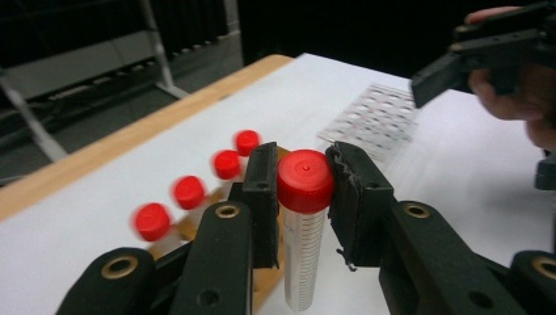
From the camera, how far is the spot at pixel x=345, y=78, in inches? 23.2 in
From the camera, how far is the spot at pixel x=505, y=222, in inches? 12.2 in
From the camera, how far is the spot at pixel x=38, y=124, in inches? 54.5 in
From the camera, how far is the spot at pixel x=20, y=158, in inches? 54.7 in
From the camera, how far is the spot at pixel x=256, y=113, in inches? 19.5 in
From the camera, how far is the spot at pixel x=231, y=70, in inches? 81.8 in
